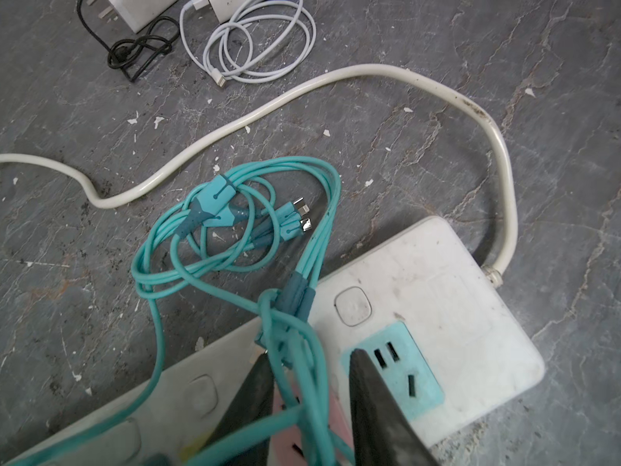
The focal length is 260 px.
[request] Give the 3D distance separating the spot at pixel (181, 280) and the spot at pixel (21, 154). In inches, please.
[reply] About 8 in
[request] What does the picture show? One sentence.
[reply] A gripper is over a white power strip and a bundle of teal cable on a grey marbled surface, with white and black cords nearby.
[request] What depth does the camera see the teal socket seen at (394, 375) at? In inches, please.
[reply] About 5 in
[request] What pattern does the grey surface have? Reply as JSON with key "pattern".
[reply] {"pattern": "marble-like veins"}
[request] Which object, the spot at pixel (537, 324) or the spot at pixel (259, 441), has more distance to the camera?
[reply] The spot at pixel (537, 324)
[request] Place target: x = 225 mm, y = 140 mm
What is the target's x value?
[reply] 225 mm
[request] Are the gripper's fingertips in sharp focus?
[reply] No, they're blurry
